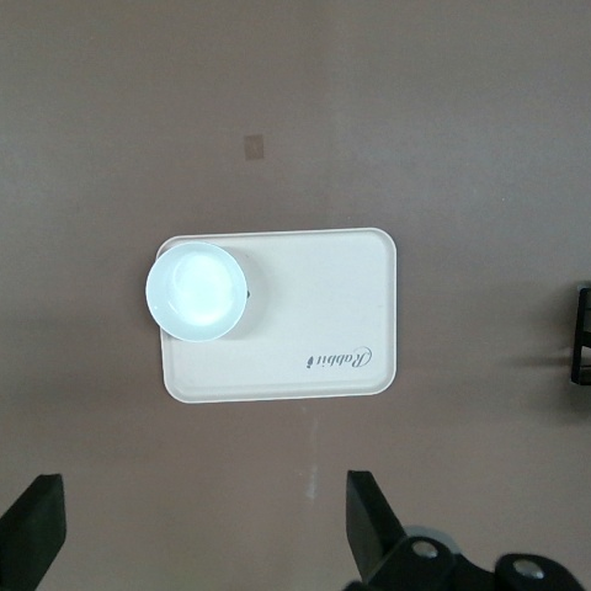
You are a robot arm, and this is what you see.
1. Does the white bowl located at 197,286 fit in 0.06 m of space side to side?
no
